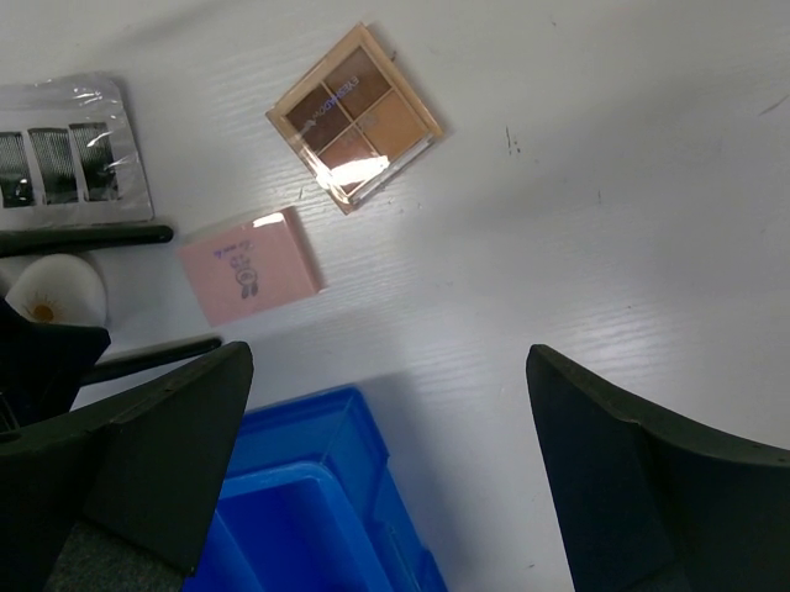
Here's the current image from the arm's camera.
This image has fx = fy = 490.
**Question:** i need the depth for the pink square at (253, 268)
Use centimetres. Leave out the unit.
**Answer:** 28.0

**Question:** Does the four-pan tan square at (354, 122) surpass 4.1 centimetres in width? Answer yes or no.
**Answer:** yes

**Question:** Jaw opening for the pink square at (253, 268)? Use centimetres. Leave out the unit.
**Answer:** 5.1

